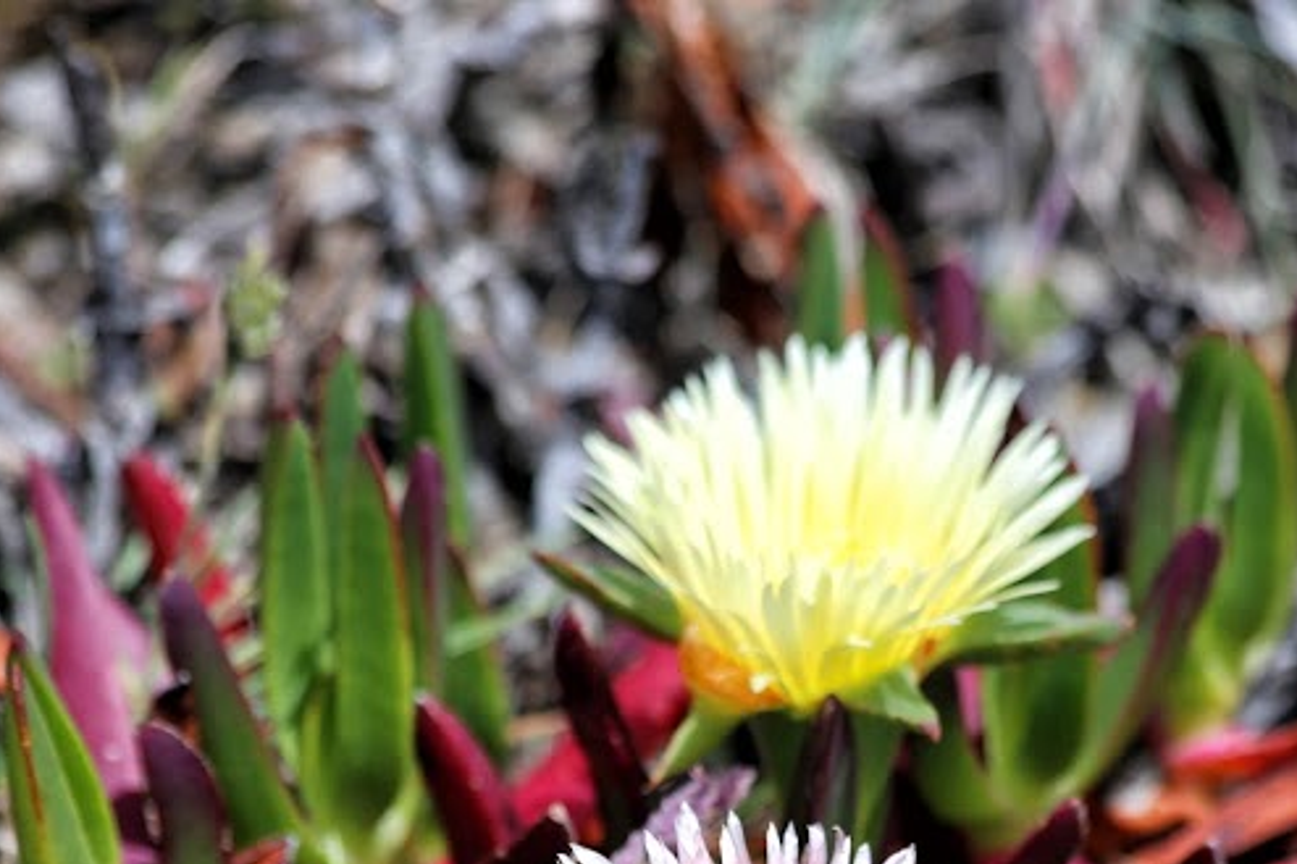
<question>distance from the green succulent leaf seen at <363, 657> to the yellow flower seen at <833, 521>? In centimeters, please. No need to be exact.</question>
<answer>About 8 cm, straight-line.</answer>
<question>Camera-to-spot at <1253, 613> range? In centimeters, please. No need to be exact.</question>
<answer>67 cm.</answer>
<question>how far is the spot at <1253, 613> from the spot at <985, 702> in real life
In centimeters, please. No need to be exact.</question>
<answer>About 7 cm.</answer>
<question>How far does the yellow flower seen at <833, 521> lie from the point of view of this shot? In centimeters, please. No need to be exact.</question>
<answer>57 cm or so.</answer>
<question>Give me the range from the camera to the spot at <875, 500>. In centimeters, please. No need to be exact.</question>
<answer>Looks like 58 cm.</answer>
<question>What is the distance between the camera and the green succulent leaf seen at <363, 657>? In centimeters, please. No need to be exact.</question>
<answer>Looks like 59 cm.</answer>
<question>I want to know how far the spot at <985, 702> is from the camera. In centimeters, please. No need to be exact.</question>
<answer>Roughly 63 cm from the viewpoint.</answer>
